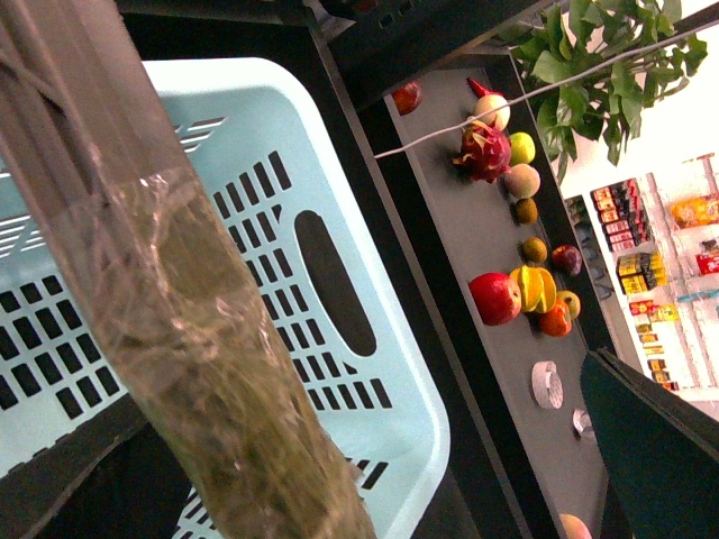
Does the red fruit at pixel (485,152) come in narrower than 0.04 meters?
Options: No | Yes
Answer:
No
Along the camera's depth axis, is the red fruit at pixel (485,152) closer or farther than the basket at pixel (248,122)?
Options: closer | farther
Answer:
farther
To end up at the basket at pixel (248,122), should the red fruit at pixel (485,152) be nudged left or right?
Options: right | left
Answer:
left
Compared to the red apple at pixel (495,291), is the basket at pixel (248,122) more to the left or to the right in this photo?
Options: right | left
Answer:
left
